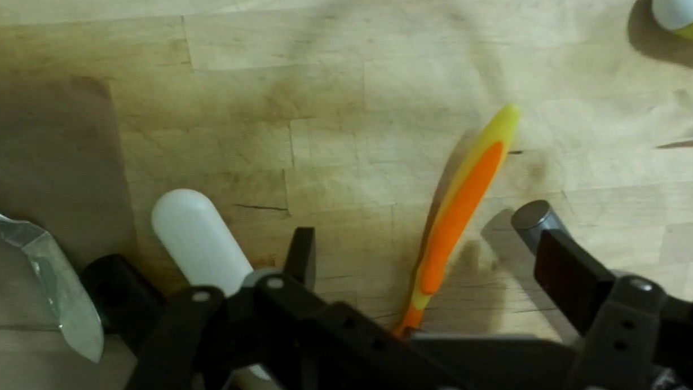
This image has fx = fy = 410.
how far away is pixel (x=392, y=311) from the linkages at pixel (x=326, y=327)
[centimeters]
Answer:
The distance is about 14.9 centimeters.
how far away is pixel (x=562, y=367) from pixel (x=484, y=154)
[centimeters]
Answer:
The distance is about 11.5 centimeters.
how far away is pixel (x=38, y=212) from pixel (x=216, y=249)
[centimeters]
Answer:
The distance is about 9.1 centimeters.
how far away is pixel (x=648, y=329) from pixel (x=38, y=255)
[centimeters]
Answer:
The distance is about 24.8 centimeters.
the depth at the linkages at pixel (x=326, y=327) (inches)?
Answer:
About 3.5 inches.
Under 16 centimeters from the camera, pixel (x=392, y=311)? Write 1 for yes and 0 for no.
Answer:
0
